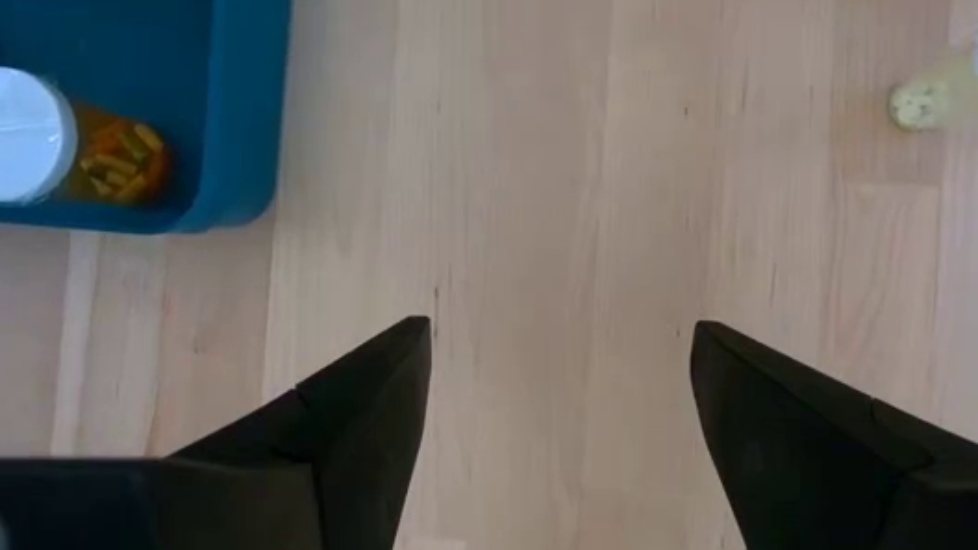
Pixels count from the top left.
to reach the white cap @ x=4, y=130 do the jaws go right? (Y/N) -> N
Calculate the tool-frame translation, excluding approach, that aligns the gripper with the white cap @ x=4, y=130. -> left by 17.9cm, then up by 2.4cm
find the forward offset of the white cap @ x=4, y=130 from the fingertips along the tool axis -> about 10.3cm
